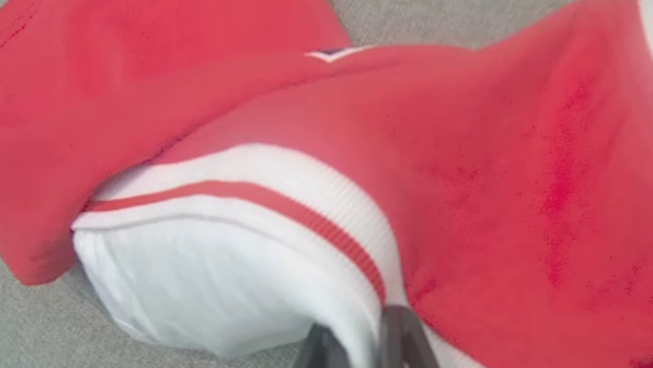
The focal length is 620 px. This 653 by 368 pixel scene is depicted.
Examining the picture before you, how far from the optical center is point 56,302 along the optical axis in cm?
28.3

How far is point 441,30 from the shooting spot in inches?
9.19

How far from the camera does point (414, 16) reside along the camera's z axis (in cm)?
24.2

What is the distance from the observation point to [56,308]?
28.3cm
